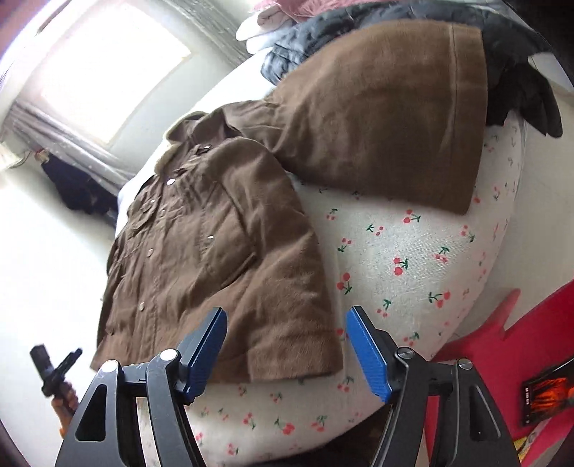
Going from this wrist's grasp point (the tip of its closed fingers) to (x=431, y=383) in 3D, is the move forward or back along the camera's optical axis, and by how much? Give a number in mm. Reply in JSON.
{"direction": "back", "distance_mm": 75}

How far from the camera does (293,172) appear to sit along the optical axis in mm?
253

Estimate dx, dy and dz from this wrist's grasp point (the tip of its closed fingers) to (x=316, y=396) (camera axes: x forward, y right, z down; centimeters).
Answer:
(0.5, 2.1, 7.8)

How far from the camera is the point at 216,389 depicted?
0.582 ft

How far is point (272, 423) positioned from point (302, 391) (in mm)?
43

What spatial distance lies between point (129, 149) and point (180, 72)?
1.042 metres

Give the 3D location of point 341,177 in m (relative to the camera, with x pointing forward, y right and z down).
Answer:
(0.204, 0.053, -0.066)

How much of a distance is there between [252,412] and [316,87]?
1.029 feet

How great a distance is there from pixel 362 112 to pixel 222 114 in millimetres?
313

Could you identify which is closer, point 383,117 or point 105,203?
point 383,117

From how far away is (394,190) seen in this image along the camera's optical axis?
173 millimetres

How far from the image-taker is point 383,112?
14.0 cm

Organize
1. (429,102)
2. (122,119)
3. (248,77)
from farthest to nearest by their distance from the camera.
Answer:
(122,119), (248,77), (429,102)

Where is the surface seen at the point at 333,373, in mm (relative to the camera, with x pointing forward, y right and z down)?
(137, 34, 94)

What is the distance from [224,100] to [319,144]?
30.56 inches

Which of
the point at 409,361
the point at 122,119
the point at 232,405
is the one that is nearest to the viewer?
the point at 409,361

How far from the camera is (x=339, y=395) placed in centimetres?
12.7

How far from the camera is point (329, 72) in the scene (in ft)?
0.528

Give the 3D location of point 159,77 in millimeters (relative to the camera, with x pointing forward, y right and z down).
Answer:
(1540, -1397, -1817)

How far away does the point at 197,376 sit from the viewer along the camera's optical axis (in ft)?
0.220

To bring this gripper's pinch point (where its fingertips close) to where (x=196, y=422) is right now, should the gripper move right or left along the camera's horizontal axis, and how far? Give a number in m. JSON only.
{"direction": "left", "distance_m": 0.101}

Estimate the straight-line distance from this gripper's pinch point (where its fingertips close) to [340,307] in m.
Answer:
0.051

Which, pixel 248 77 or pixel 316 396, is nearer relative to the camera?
pixel 316 396

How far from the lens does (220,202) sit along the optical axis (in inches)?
10.39

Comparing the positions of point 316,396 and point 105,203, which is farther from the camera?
point 105,203

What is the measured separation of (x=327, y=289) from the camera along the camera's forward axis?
0.171 m
